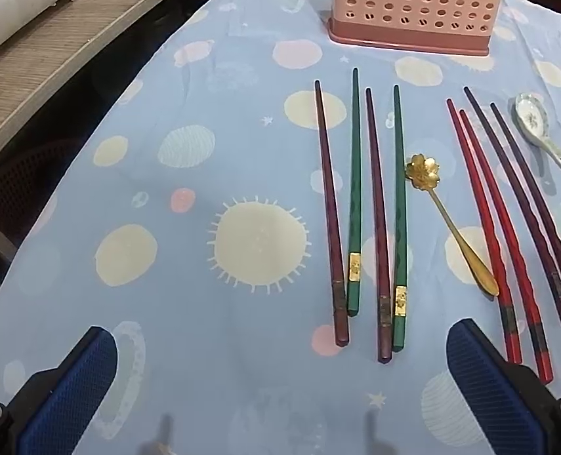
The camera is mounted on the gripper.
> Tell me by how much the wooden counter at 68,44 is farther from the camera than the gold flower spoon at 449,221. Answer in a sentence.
It's 3.7 inches deeper.
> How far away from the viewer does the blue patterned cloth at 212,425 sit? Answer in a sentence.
It's about 8.0 inches away.
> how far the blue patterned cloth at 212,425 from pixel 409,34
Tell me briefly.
Somewhere around 15.6 inches.
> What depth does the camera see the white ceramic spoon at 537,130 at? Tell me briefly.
12.3 inches, roughly.
